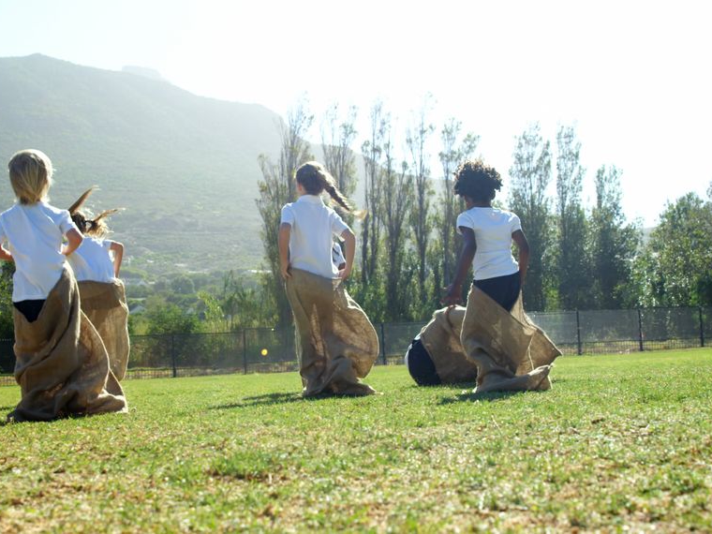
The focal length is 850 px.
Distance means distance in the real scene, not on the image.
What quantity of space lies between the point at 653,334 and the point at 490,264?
25675mm

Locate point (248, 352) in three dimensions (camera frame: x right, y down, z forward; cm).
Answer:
(-361, 289, 2848)

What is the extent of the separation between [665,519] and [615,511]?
16 centimetres

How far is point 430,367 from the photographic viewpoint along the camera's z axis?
985 cm

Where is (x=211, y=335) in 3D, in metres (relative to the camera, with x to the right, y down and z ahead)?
(-4.83, 2.30, 28.11)

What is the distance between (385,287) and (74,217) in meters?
37.5

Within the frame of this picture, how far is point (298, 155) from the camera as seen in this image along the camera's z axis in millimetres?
43275

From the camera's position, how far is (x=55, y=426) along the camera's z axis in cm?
553

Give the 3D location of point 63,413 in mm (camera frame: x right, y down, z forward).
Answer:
(-2265, 1136, 6450)

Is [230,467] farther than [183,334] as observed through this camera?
No

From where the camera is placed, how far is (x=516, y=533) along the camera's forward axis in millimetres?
2540

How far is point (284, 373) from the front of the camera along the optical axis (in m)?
25.3

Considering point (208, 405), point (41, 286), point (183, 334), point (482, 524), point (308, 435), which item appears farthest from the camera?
point (183, 334)

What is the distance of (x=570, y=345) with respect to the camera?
3019cm

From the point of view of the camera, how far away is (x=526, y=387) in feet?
25.3

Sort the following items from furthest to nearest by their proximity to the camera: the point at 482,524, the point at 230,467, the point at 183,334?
the point at 183,334, the point at 230,467, the point at 482,524

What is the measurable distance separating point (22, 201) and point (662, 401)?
4.89 metres

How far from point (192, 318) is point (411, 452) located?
30621 mm

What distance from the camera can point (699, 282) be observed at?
46.2m

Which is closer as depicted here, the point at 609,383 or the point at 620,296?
the point at 609,383

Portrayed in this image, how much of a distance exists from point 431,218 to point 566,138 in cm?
998

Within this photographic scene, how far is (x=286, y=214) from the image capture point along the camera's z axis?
814 centimetres

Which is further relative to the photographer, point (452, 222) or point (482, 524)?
point (452, 222)
